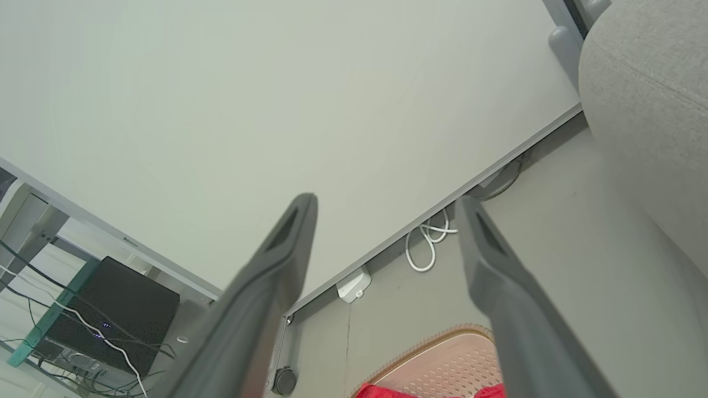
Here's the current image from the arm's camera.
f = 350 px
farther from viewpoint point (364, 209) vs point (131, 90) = point (364, 209)
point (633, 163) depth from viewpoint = 31 centimetres
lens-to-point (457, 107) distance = 65 centimetres
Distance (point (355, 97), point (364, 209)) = 26 centimetres
